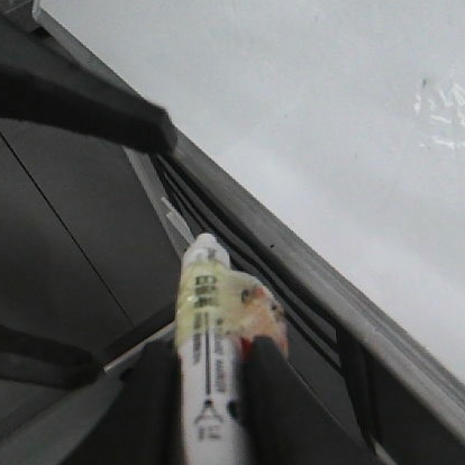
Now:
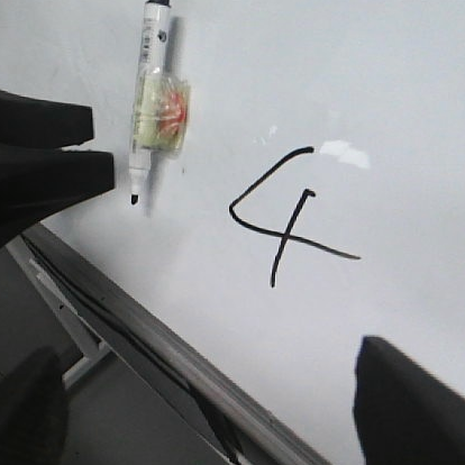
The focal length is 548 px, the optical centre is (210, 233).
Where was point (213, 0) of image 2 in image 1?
out of view
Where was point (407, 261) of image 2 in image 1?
out of view
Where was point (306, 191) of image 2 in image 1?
out of view
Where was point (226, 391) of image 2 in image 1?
[455, 397]
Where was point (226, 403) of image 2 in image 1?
[454, 414]
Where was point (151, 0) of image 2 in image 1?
out of view
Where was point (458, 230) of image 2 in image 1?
out of view
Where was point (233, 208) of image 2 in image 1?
out of view
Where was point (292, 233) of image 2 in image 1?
out of view
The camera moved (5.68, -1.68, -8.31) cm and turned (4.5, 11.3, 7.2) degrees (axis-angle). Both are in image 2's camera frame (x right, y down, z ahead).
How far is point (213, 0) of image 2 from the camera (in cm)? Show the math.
In image 1: out of view, so can't triangulate
Depth by eye ~ 33.4 cm
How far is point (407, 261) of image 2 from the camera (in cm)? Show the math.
In image 1: out of view, so can't triangulate
Depth by eye ~ 25.3 cm
